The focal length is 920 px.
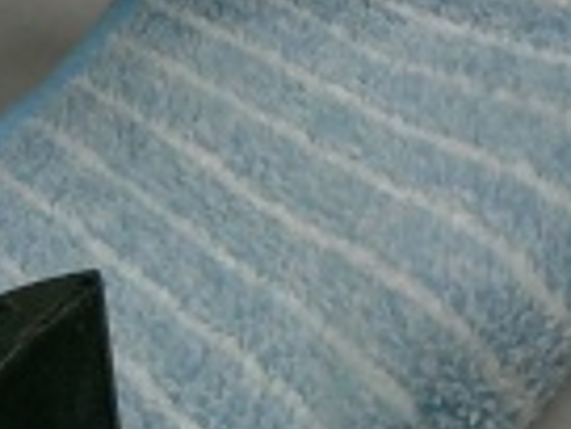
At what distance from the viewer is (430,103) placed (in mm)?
192

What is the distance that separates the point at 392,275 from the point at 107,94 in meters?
0.098

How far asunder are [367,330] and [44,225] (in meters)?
0.089

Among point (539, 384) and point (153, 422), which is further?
point (153, 422)

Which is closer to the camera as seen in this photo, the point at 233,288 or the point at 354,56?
the point at 233,288

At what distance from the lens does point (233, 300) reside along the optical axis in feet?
0.597

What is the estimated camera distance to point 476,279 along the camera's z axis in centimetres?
15.7

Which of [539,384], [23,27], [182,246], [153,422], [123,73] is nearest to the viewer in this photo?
[539,384]

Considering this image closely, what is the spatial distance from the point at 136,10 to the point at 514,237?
125 millimetres

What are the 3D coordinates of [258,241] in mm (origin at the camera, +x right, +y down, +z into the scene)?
(-5, 6, 188)

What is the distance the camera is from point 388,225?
0.176m

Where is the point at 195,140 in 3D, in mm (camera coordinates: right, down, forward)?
(-19, -16, 211)

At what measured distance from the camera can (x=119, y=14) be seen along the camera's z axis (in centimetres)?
24.4

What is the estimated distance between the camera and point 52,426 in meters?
0.081

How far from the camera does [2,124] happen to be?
24.3 centimetres

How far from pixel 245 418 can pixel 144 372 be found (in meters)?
0.026

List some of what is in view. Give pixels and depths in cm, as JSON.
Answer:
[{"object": "cloth", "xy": [363, 220], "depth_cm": 17.9}]

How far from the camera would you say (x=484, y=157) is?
17.6 cm
